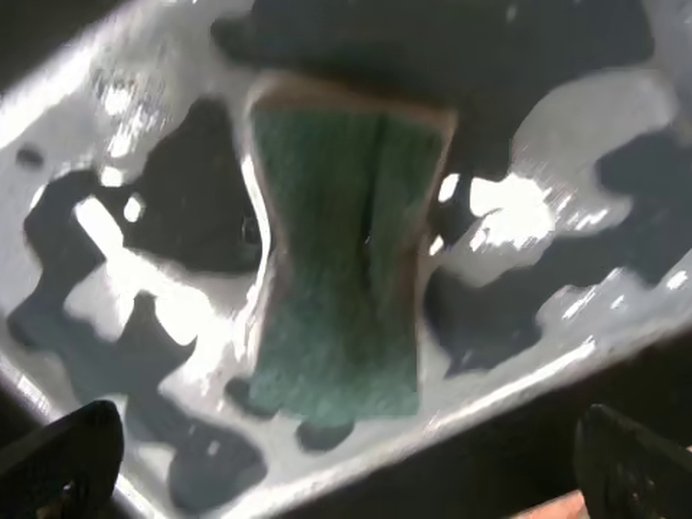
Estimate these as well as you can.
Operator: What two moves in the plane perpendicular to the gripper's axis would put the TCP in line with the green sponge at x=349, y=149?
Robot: Right 0.001 m, up 0.046 m.
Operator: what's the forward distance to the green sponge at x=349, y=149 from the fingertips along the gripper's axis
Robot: Roughly 0.045 m.
